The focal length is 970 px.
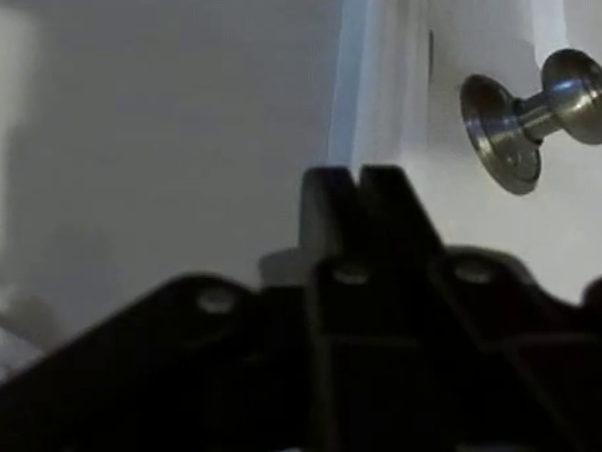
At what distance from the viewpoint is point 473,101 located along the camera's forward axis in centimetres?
54.8

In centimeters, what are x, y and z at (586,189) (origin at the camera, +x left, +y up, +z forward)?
(-17.8, 2.4, 64.1)

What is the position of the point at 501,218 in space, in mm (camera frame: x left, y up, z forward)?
(-103, 5, 526)

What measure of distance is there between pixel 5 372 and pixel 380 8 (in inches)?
11.04

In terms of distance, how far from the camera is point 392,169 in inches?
6.62

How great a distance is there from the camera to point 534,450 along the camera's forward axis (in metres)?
0.100

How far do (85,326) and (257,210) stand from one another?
10.0 centimetres

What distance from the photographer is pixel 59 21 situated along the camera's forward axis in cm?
31.7

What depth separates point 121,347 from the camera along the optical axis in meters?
0.110

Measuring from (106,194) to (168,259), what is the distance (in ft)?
0.095

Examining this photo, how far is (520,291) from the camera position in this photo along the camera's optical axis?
0.424ft

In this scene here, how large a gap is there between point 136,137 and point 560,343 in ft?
0.768

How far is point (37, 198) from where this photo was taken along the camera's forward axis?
282 mm

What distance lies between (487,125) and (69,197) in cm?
30.6

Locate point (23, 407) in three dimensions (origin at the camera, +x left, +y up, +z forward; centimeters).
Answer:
(2.9, -1.9, 9.9)

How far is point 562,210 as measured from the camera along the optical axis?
59.5 cm

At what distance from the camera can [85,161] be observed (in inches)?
11.87
